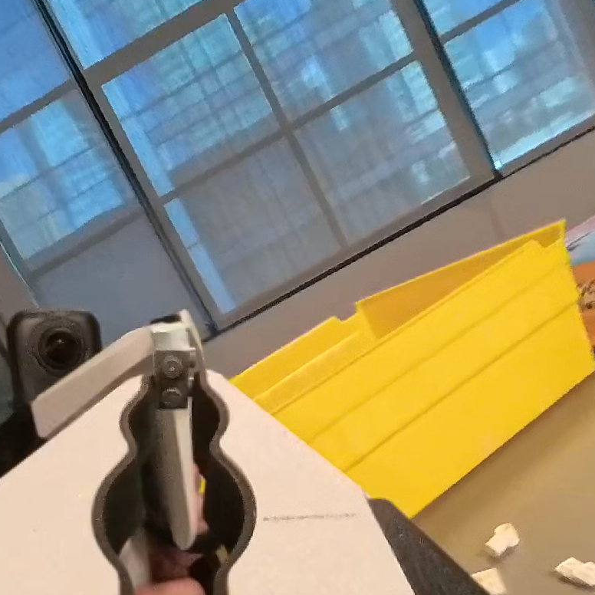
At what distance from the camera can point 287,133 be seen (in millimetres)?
3283

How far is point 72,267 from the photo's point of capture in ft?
9.945

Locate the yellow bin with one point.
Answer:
(437, 401)

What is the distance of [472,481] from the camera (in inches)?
14.70

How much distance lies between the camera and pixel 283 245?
3240mm

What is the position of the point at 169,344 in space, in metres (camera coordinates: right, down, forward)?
(-0.033, 0.012, 0.149)

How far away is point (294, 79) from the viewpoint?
330.9 cm

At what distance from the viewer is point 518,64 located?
3.505 meters

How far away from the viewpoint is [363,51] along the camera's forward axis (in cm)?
337.7

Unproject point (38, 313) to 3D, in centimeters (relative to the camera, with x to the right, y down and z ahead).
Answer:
(-12.7, 0.9, 28.5)

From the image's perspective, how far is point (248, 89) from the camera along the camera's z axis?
326.4 cm
